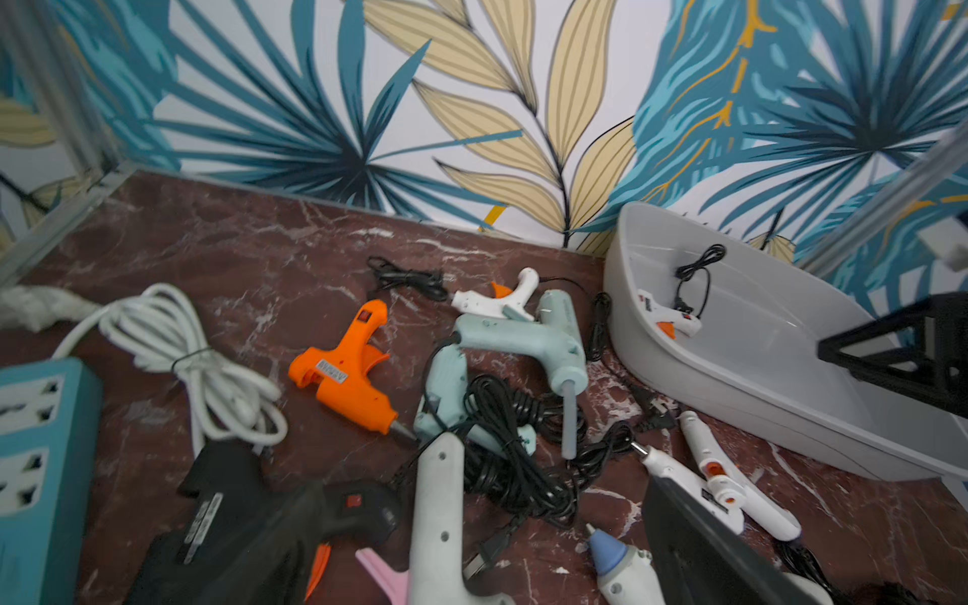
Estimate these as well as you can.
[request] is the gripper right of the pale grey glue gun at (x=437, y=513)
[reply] Yep
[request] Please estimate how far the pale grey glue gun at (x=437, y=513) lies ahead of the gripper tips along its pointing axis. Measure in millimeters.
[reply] 88 mm
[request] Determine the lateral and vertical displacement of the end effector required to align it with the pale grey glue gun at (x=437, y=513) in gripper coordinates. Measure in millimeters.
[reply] Left: 33 mm / down: 147 mm
